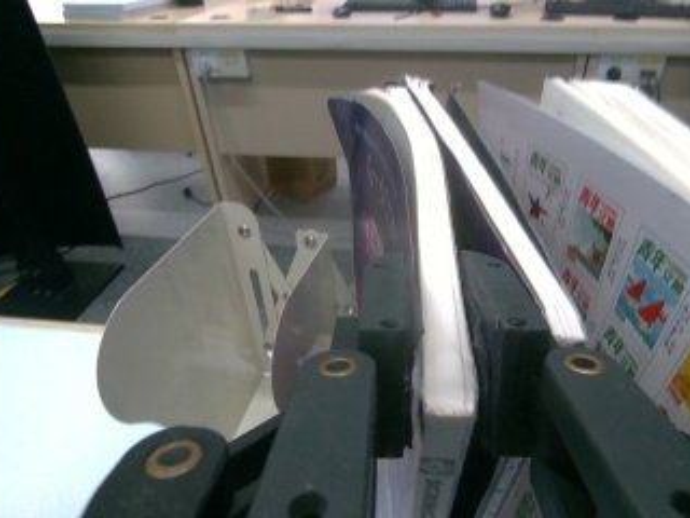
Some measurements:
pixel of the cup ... Cup not visible.
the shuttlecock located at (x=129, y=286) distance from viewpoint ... Not in view.
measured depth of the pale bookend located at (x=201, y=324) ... 12.4 inches.
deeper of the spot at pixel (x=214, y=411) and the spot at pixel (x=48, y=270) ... The spot at pixel (x=48, y=270).
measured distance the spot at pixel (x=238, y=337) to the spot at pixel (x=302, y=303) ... 4.3 inches.
